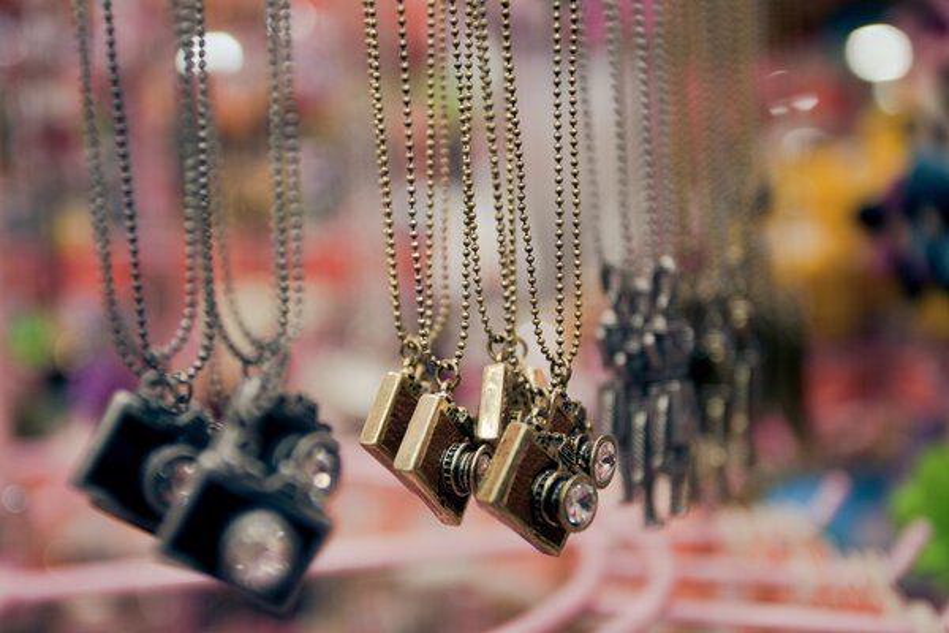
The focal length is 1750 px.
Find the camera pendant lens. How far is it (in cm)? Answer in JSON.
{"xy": [258, 549], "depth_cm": 26.2}
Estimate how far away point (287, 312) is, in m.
0.297
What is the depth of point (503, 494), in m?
0.251
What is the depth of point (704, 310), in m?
0.347
